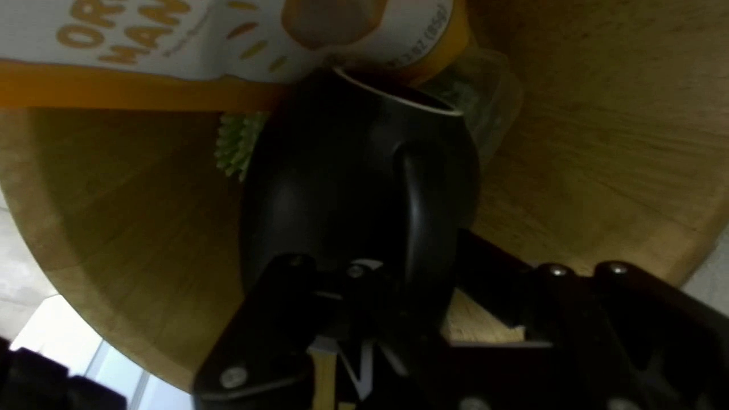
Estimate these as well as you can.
farther object (point x=140, y=277 | the dark mug at x=324, y=194) = point x=140, y=277
point x=111, y=117 camera range (mm) = 166
Euclidean the dark mug at x=324, y=194–point x=188, y=189 (mm) = 100
